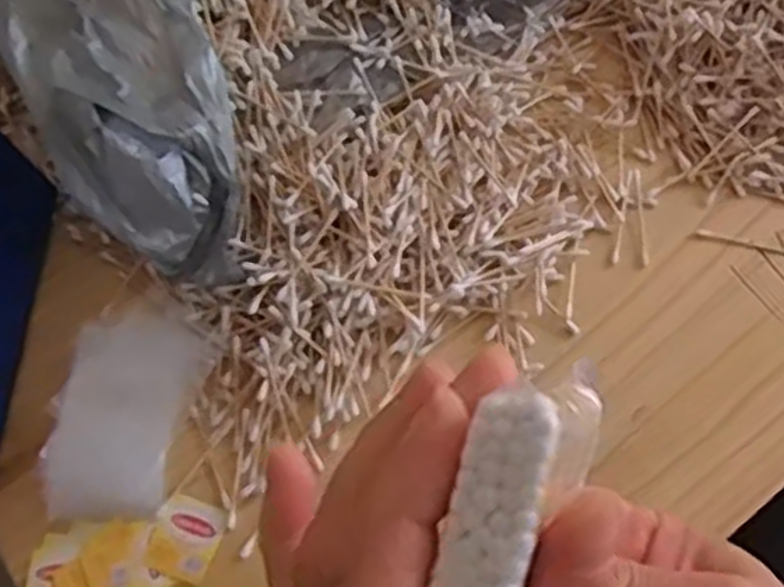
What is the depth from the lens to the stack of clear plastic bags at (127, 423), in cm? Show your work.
Opposite edges: (161, 299), (83, 520)
True size across the view ≈ 14.6 cm
Size in the image = sqrt((161 - 83)^2 + (520 - 299)^2) = 234 px
Focal length ≈ 930 px
Depth = focal length * true size / size in the image = 930 * 14.6 / 234 = 58.0 cm
